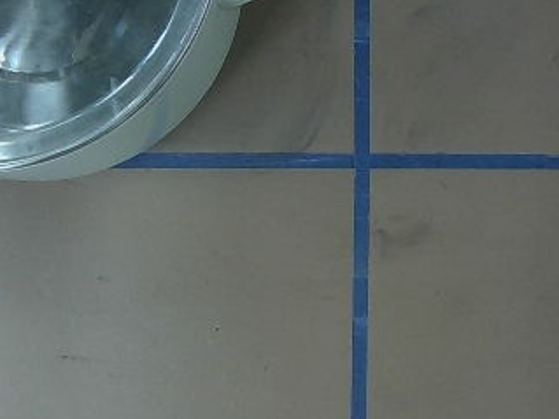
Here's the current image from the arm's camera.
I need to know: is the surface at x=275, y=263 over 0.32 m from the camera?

Yes

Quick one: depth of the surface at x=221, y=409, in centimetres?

52.8 cm

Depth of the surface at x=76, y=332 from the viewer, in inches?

20.7 in

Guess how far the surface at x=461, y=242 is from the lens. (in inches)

20.5 in

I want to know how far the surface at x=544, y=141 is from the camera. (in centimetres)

51.6 cm

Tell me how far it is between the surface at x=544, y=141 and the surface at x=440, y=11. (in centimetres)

10.6 cm

